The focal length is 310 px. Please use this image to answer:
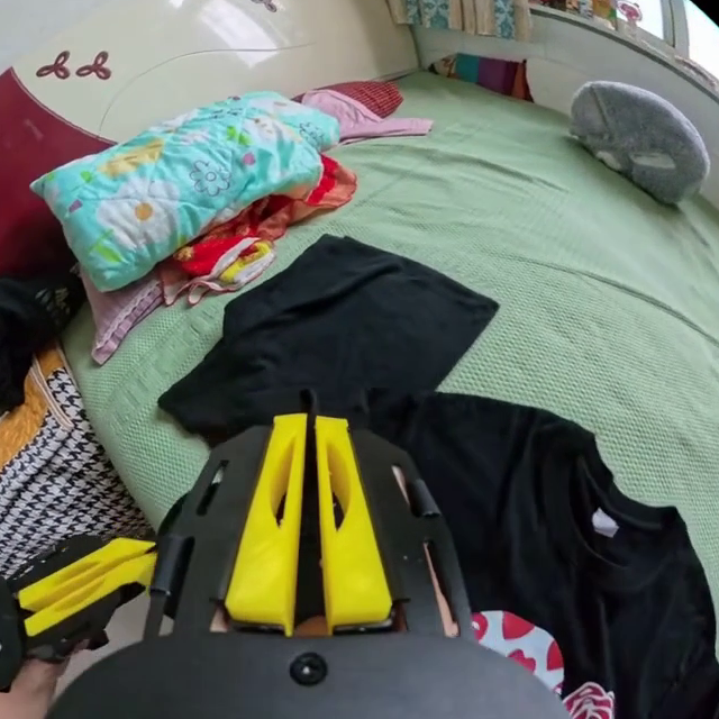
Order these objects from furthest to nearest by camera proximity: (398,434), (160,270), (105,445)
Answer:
1. (160,270)
2. (105,445)
3. (398,434)

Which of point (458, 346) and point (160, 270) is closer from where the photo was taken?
point (458, 346)

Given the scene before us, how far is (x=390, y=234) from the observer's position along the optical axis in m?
0.487

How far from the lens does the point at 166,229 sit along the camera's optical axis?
0.382 m

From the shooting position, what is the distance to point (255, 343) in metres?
0.357

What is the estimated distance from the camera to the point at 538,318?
0.368 meters

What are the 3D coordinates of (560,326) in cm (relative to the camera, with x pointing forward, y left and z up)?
(36.1, -25.3, 5.2)

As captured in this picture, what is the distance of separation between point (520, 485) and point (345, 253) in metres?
0.359

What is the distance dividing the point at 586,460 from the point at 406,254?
1.146 feet

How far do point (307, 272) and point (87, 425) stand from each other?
0.462 m

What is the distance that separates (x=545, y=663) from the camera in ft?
0.548

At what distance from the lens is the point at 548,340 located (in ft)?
1.151

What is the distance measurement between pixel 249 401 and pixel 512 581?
1.055 feet

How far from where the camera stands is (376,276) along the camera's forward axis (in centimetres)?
40.7

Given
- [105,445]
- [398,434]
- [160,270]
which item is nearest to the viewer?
[398,434]

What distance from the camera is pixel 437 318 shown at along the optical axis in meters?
0.368

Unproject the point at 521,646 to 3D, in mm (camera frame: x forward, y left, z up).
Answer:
(181, -160, -241)

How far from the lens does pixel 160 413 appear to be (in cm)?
36.4

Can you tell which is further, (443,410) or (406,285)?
(406,285)

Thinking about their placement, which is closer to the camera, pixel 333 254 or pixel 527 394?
pixel 527 394

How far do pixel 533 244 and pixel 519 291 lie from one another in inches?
4.68

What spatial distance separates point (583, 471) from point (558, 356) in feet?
0.442

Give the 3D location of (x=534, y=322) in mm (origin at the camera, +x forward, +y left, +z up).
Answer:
(365, -217, 53)
